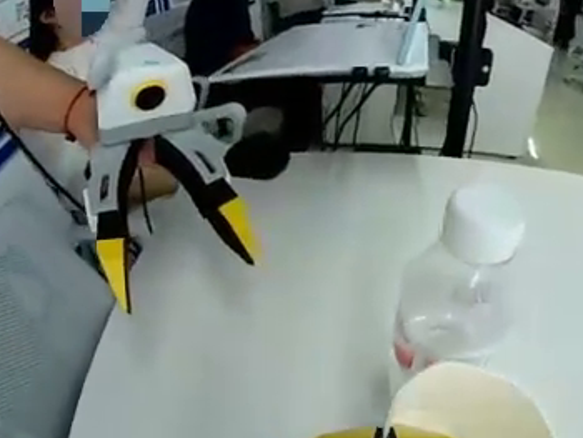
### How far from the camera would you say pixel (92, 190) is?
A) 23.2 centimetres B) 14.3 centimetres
A

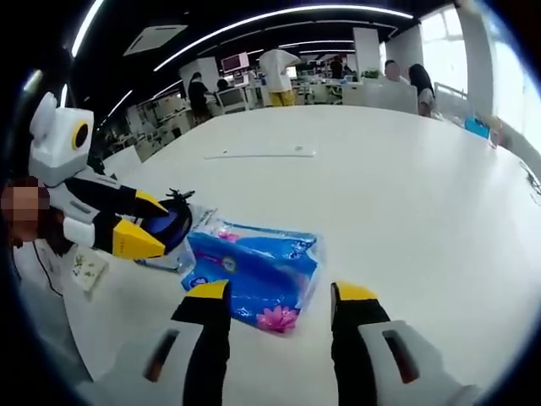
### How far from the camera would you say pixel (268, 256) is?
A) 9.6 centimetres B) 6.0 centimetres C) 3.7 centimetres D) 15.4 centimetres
D

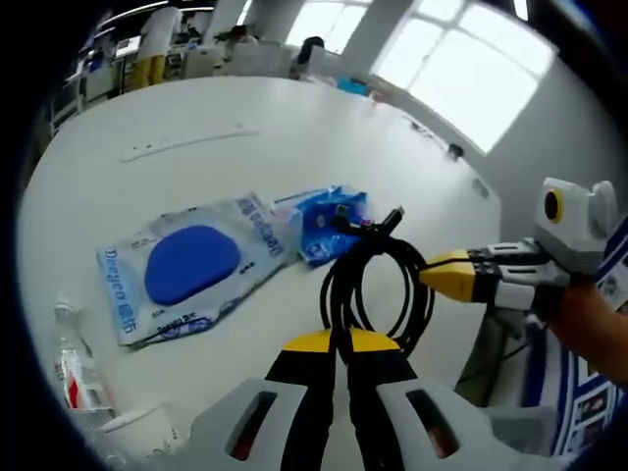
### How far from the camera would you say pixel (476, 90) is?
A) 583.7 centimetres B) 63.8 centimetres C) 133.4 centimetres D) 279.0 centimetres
C

